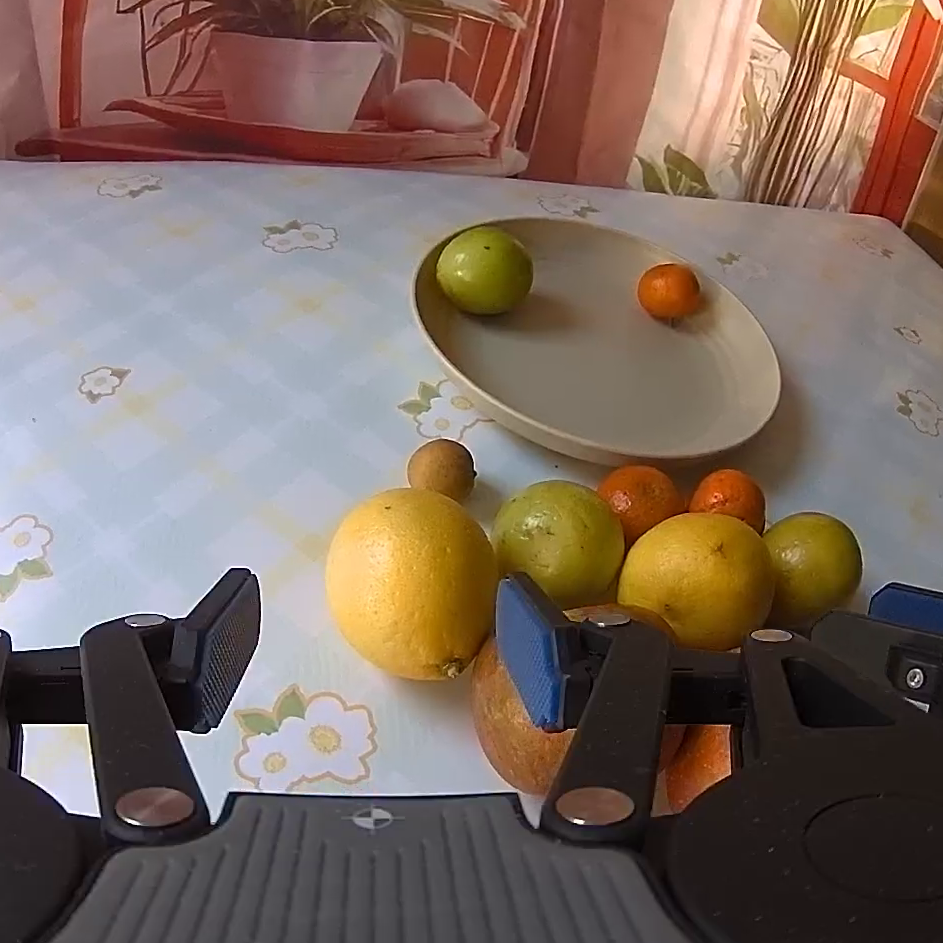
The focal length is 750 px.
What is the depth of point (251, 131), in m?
0.613
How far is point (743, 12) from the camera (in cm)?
55.8
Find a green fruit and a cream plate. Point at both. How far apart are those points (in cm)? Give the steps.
Green fruit: pixel (486, 272), depth ≈ 36.3 cm
Cream plate: pixel (575, 371), depth ≈ 36.4 cm
Gap in the image plane ≈ 6.6 cm
Depth gap = 36.4 - 36.3 = 0.1 cm
Total distance = sqrt(gap in the image plane^2 + depth gap^2) = sqrt(6.6^2 + 0.1^2) = 6.6 cm
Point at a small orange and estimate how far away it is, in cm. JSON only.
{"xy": [730, 493], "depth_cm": 26.6}
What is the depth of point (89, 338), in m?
0.353
